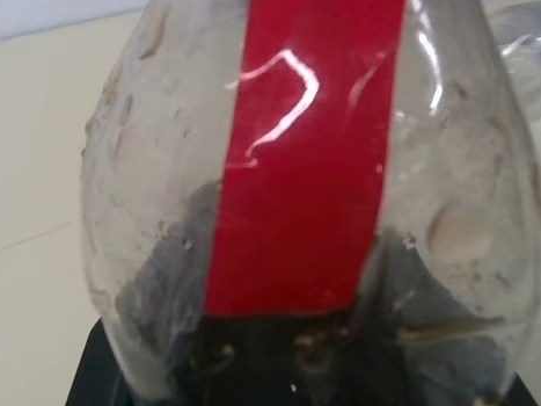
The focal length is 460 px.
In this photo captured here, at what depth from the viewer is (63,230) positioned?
0.220 m

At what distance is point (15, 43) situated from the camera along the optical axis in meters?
0.461

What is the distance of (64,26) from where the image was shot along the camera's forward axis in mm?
510

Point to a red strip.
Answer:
[311,102]

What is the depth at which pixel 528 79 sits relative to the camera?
0.867 ft

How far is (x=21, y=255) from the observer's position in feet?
0.683

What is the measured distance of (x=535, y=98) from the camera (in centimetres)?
27.0
